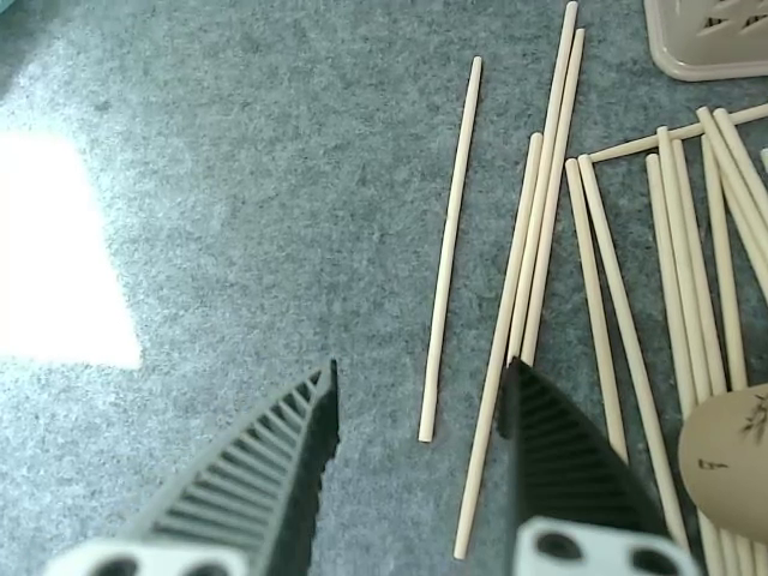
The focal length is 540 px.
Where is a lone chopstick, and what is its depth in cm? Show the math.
Position in the image: (448, 252)
Edge pixels: (424, 442), (474, 58)
Span in the image = sqrt((474 - 424)^2 + (442 - 58)^2) = 387 px
Actual span ≈ 19.3 cm
Depth = focal length * actual span / span in the image = 540 * 19.3 / 387 = 26.9 cm
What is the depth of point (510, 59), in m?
0.280
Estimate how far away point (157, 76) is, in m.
0.315
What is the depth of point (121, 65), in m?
0.322
